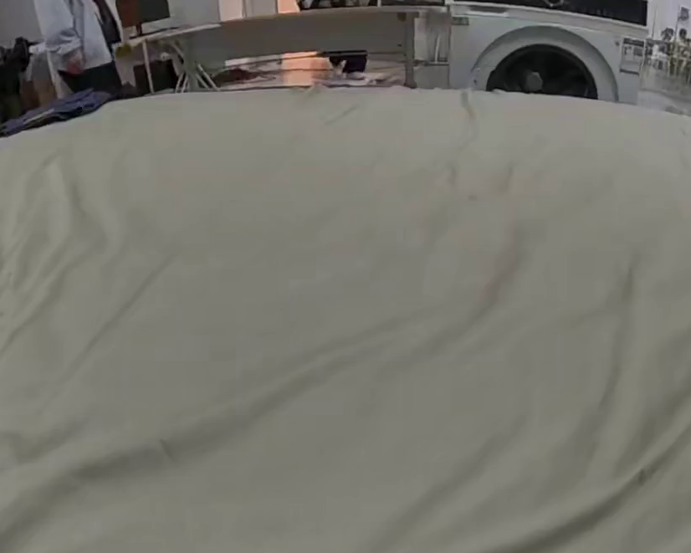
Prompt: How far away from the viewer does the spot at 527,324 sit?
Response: Roughly 24.8 centimeters.

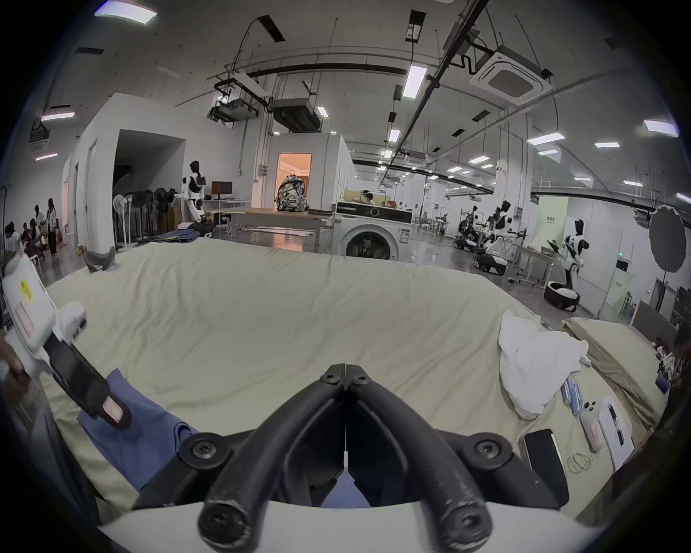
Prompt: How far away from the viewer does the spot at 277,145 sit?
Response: Roughly 560.8 centimeters.

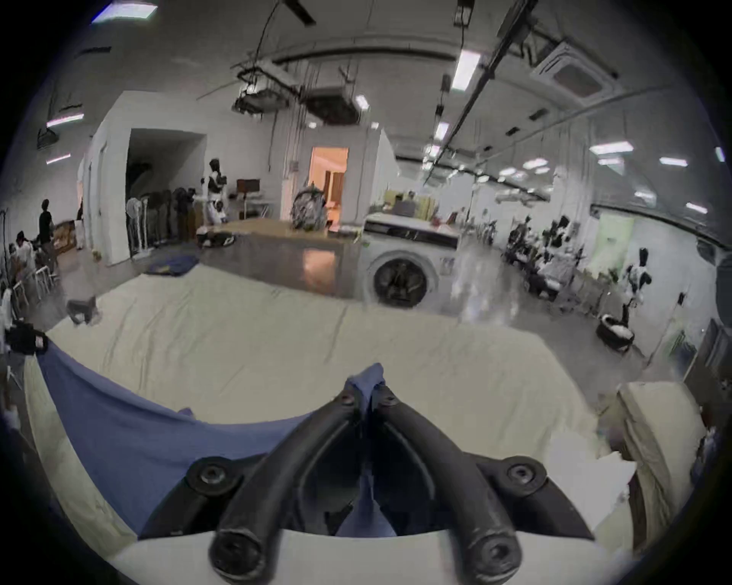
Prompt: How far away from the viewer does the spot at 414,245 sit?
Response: Roughly 123.1 centimeters.

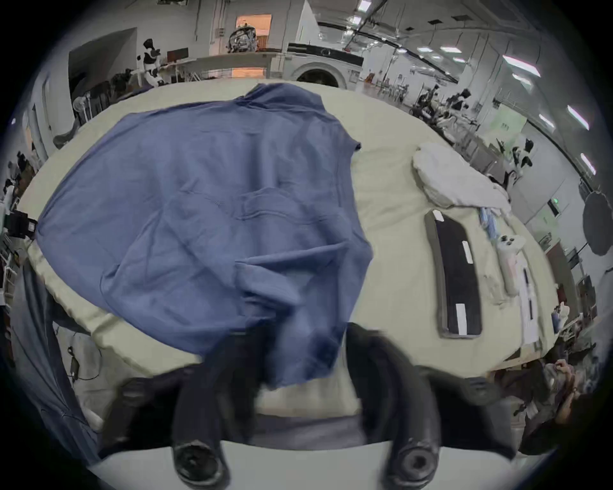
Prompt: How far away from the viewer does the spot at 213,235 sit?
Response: Roughly 14.2 centimeters.

